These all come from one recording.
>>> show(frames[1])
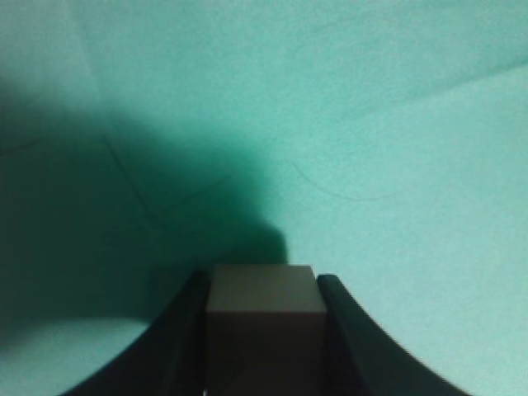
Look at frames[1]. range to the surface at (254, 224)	0.130 m
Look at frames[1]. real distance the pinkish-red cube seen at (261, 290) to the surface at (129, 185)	0.050 m
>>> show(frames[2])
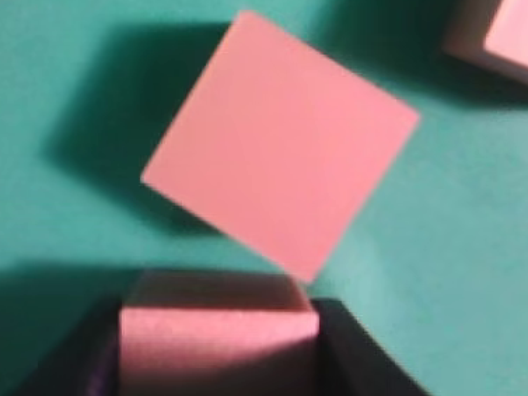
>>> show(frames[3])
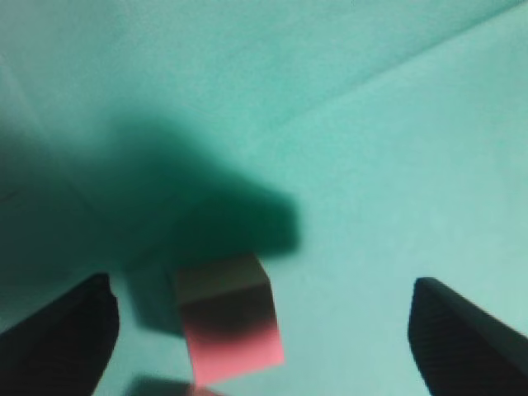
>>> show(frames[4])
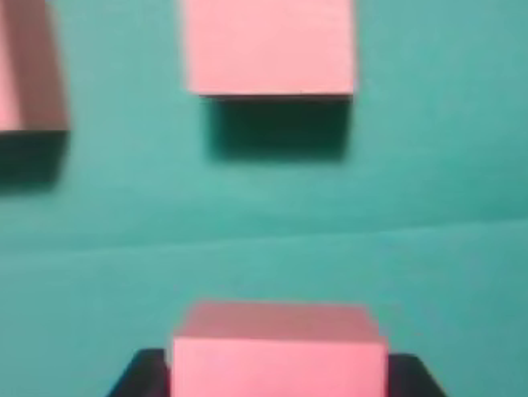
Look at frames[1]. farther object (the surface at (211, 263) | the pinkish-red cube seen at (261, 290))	the surface at (211, 263)
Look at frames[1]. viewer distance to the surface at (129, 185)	0.119 m
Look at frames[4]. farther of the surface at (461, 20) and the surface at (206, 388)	the surface at (461, 20)
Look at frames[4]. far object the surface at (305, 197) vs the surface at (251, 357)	the surface at (305, 197)
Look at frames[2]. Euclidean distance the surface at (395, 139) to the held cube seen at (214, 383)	0.045 m
